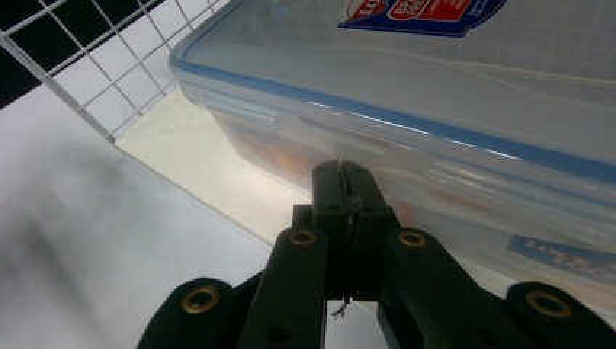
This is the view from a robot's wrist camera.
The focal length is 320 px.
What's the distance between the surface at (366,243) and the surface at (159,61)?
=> It comes to 318 millimeters.
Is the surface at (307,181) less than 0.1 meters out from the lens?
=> no
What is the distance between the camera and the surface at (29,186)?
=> Looks like 244 millimeters.
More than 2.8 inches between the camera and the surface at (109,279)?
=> yes
